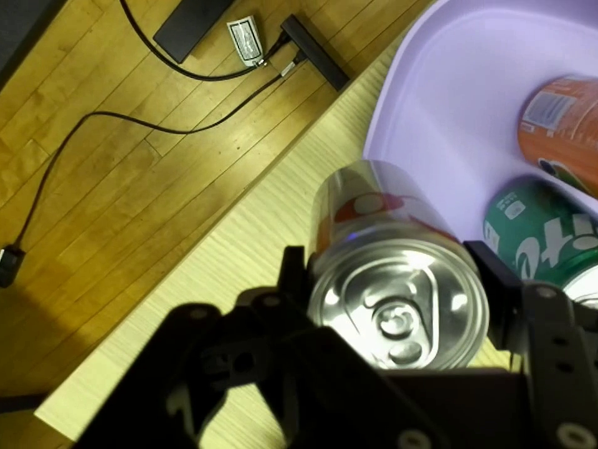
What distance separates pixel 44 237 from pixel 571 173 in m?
1.19

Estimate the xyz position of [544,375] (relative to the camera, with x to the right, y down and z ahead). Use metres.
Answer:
(0.047, 0.029, 0.087)

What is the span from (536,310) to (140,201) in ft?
3.48

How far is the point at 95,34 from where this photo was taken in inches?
37.16

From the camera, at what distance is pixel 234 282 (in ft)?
1.08

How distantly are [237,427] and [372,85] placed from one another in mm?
288

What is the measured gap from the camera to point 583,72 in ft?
0.87

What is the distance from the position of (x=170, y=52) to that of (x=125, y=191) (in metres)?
0.35

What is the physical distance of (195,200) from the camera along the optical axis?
1073 millimetres

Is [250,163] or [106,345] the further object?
[250,163]

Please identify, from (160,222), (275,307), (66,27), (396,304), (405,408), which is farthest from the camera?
(160,222)

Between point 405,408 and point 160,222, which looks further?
point 160,222

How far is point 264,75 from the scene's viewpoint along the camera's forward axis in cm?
95.4

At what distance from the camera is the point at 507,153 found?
286 millimetres

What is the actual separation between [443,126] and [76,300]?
3.824ft

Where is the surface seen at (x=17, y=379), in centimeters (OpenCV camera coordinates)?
(-80.7, 44.3, 130.8)

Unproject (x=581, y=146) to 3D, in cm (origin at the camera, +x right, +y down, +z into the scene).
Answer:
(13.0, -3.6, 21.0)

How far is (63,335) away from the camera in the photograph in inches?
48.88

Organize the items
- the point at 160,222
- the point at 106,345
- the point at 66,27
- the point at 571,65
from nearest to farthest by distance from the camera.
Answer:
the point at 571,65
the point at 106,345
the point at 66,27
the point at 160,222

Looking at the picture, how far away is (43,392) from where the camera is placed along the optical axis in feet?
4.34

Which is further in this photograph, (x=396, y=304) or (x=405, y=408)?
(x=396, y=304)

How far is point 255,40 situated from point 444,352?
2.851 feet

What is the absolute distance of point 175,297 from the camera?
0.34 metres
